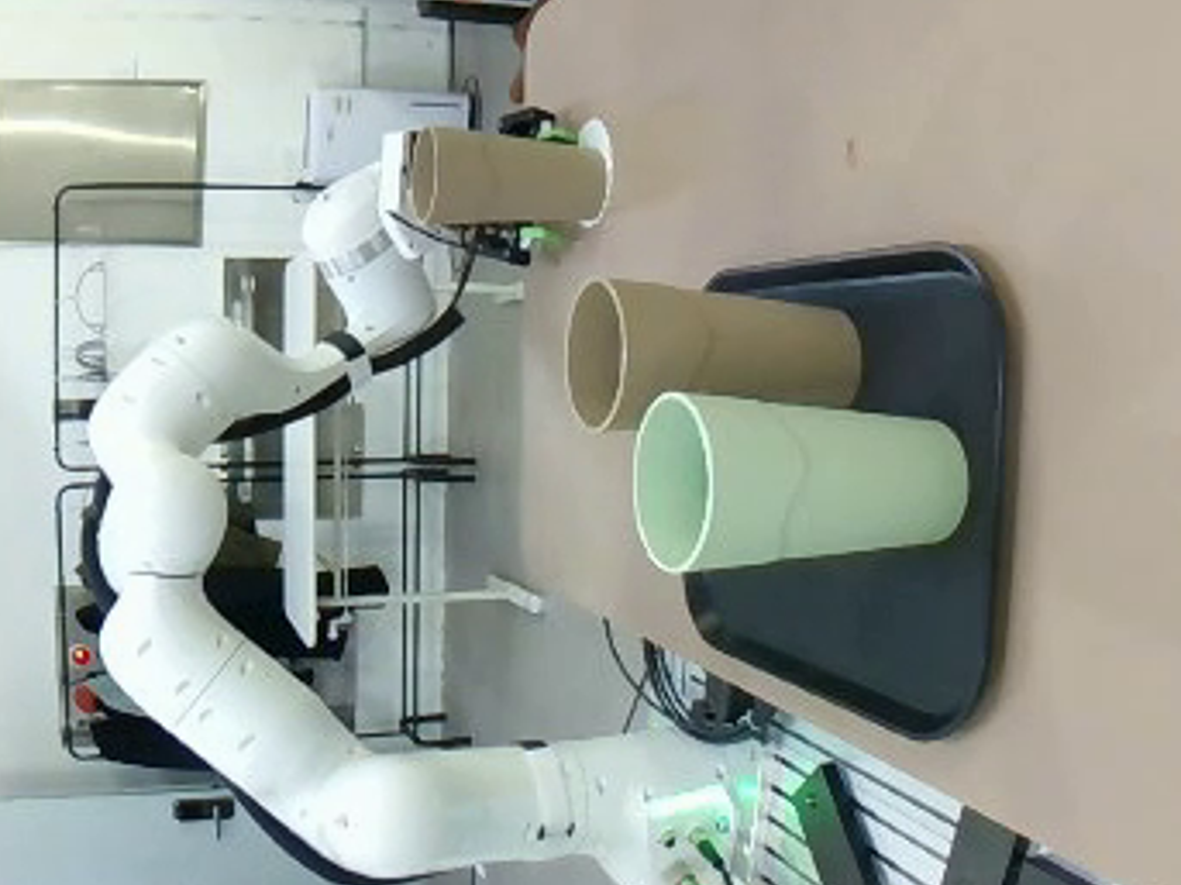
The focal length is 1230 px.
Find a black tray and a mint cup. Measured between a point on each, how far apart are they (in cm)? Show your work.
Black tray: pixel (872, 631), depth ≈ 69.4 cm
Mint cup: pixel (741, 480), depth ≈ 55.0 cm
Gap across the image ≈ 13.7 cm
Depth gap = 69.4 - 55.0 = 14.4 cm
Total distance = √(gap across the image² + depth gap²) = √(13.7² + 14.4²) = 19.9 cm
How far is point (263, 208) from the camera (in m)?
4.276
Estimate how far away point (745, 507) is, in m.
0.554
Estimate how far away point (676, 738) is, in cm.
115.8
